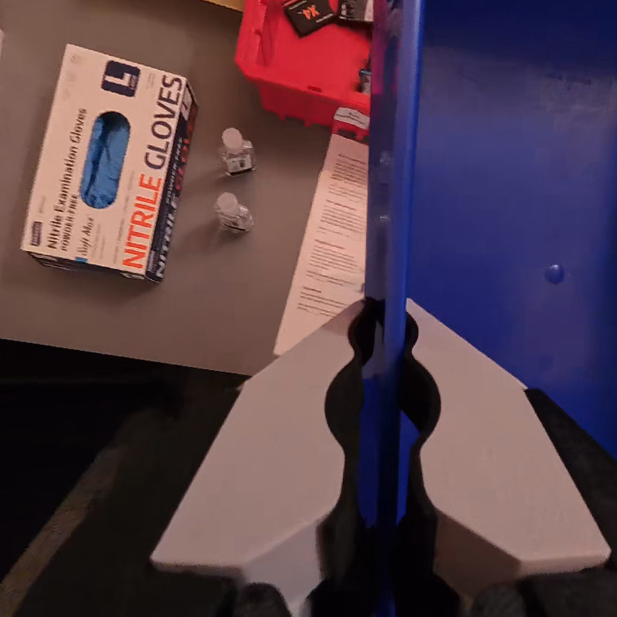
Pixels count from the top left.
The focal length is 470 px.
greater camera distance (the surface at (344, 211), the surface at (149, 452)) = the surface at (149, 452)
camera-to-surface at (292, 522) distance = 7 centimetres
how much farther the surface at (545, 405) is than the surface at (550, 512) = 2 centimetres
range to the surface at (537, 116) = 20 centimetres
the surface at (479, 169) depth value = 20 centimetres
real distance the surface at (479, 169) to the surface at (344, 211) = 40 centimetres
